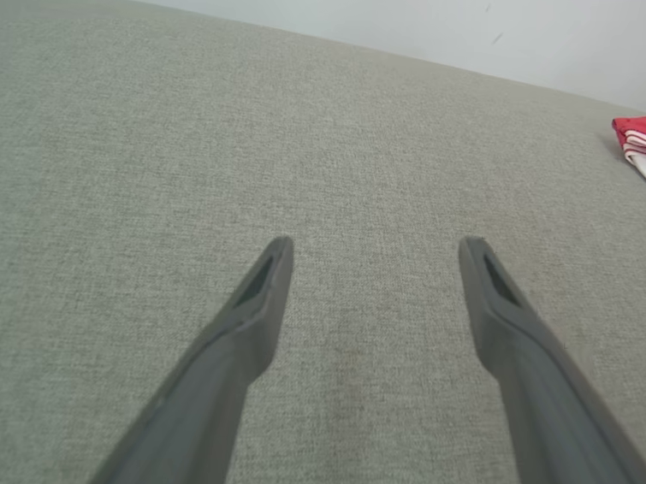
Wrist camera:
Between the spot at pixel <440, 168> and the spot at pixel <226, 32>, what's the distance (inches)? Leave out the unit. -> 8
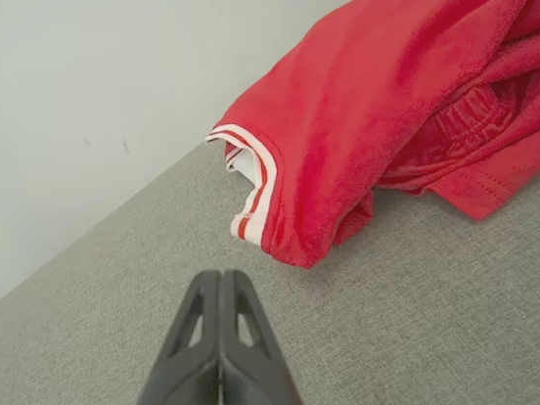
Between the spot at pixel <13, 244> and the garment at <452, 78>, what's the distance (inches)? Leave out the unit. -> 24
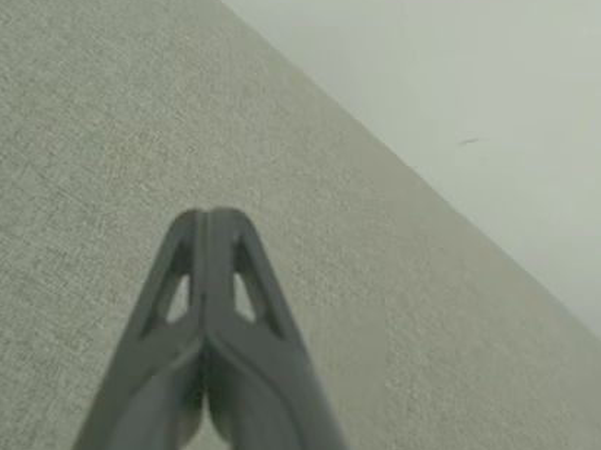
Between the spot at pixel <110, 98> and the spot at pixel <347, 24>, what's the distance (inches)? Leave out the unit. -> 15
